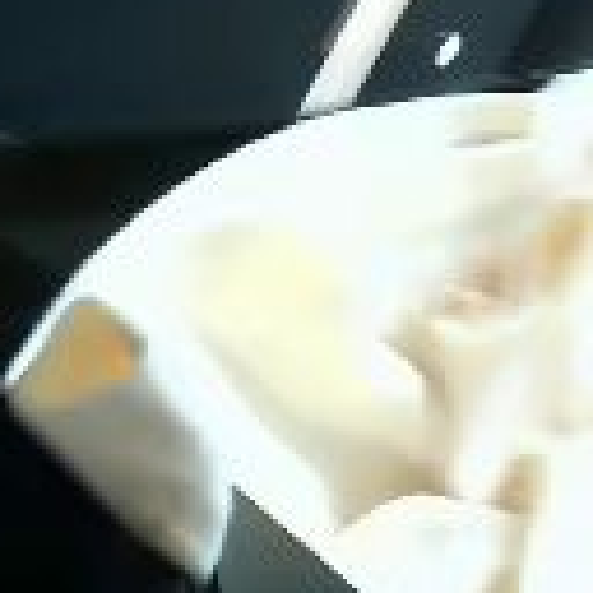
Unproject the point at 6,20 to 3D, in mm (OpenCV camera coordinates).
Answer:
(-54, -52, 206)

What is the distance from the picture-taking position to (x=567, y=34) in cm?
34.3

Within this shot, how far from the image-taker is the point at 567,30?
1.124 feet

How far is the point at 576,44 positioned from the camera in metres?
0.347

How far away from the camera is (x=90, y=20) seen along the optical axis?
8.63 inches

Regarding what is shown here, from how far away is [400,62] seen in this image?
11.41 inches

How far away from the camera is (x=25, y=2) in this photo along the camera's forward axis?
20.8 cm

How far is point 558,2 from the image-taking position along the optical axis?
0.336 metres

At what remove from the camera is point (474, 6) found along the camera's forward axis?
0.307 metres

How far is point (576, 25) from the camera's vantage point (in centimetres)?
34.5

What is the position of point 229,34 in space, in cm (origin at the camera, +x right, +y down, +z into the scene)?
(-1.5, -5.8, 24.6)

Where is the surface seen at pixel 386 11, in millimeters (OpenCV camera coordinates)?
(22, -71, 282)
